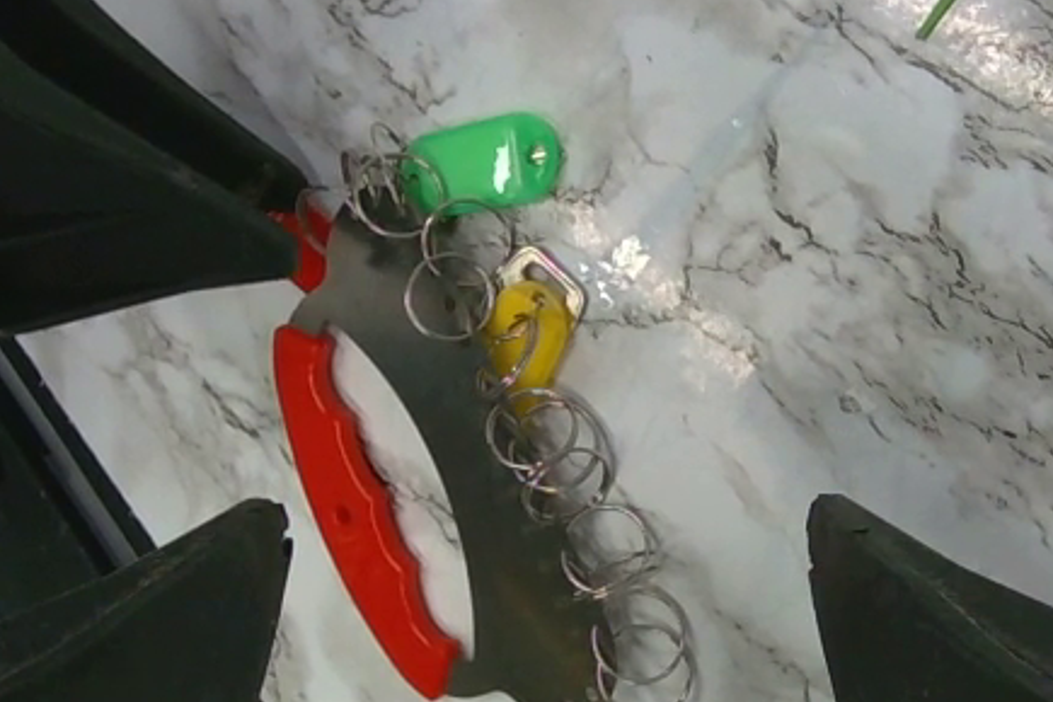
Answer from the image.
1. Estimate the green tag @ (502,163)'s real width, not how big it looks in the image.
2.2 centimeters.
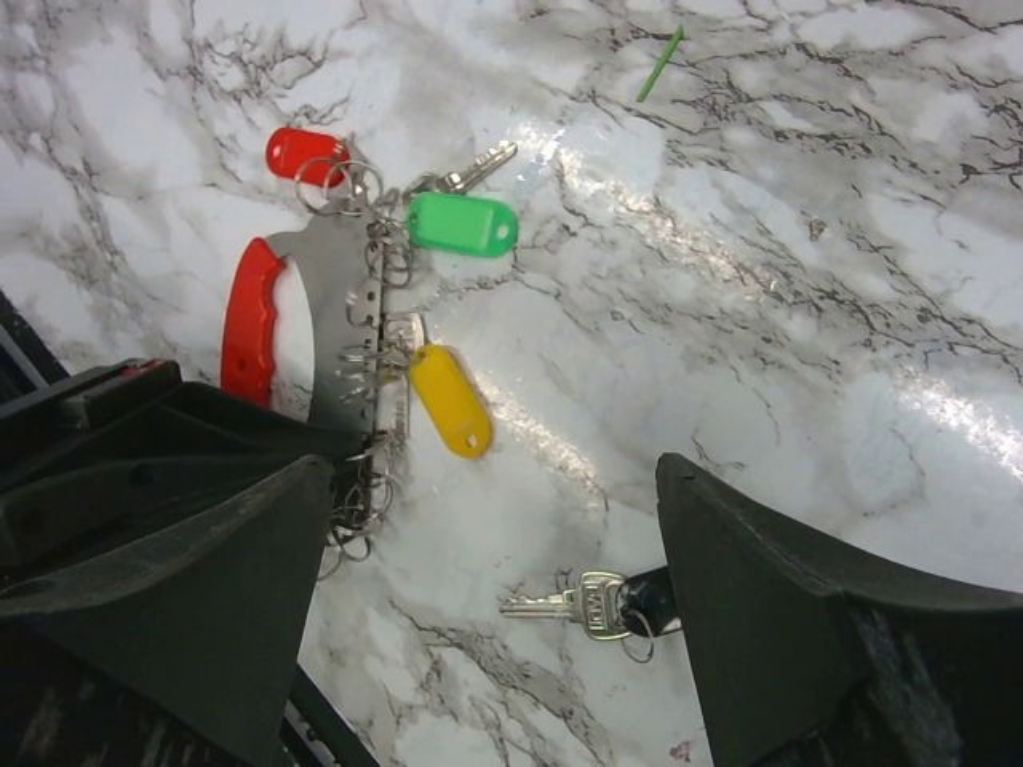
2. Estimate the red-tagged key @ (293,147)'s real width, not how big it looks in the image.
2.2 centimeters.
